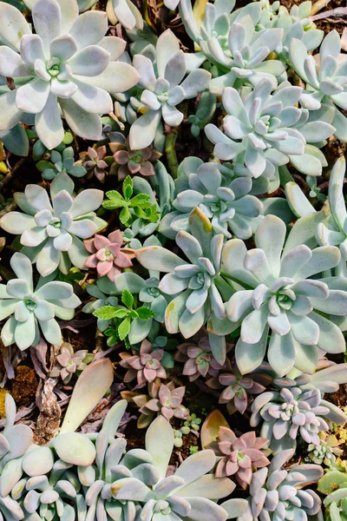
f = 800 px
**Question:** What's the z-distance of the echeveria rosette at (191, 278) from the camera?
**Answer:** The echeveria rosette at (191, 278) sits 61.1 cm from the camera.

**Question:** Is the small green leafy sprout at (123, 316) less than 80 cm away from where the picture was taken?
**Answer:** yes

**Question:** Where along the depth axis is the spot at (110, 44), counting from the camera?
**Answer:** The camera sees the spot at (110, 44) at a depth of 60.0 cm.

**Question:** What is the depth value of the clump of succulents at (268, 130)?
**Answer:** The estimated depth of the clump of succulents at (268, 130) from the camera is 61.2 cm.

